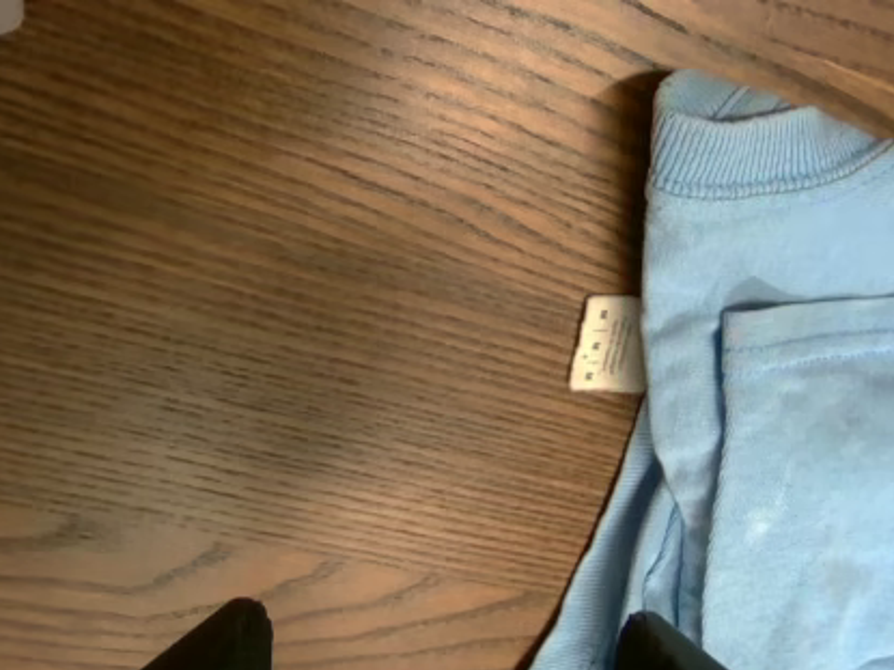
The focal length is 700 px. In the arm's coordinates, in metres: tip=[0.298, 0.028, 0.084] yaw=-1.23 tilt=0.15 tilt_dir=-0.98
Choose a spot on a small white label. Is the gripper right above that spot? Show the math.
Small white label: at (606, 369)
Going straight down, the gripper lands at: (391, 373)
Error right in the image ≈ 0.057 m
Error up in the image ≈ -0.001 m
Image right, in the arm's axes = (cos(yaw), sin(yaw)) = (cos(-1.23), sin(-1.23)) = (0.334, -0.942)
Image up, in the arm's axes = (-sin(yaw), cos(yaw)) = (0.942, 0.334)
Move = error right * image right + error up * image up = 0.057 * (0.334, -0.942) + (-0.001) * (0.942, 0.334) = (0.018, -0.054) m
Goal = tip + move = (0.298, 0.028) + (0.018, -0.054) = (0.316, -0.026) m
Length of the move = sqrt(0.018^2 + (-0.054)^2) = 0.057 m
Lined up (within 0.02 m)? 0.057 >= 0.02, so no
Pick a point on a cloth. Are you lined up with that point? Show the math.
Cloth: at (869, 520)
Going straight down, the gripper lands at: (391, 373)
Error right in the image ≈ 0.132 m
Error up in the image ≈ -0.043 m
Image right, in the arm's axes = (cos(yaw), sin(yaw)) = (cos(-1.23), sin(-1.23)) = (0.334, -0.942)
Image up, in the arm's axes = (-sin(yaw), cos(yaw)) = (0.942, 0.334)
Move = error right * image right + error up * image up = 0.132 * (0.334, -0.942) + (-0.043) * (0.942, 0.334) = (0.004, -0.139) m
Goal = tip + move = (0.298, 0.028) + (0.004, -0.139) = (0.302, -0.111) m
Length of the move = sqrt(0.004^2 + (-0.139)^2) = 0.139 m
Lined up (within 0.02 m)? 0.139 >= 0.02, so no
